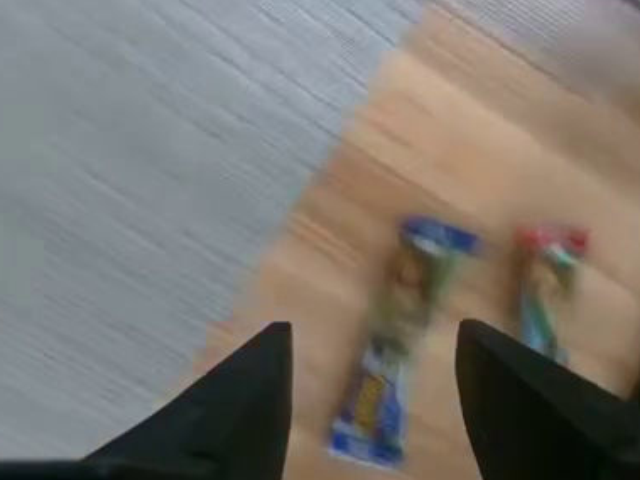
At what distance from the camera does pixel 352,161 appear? 30 cm
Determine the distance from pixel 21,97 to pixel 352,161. 17 cm
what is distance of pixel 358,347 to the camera 31 cm
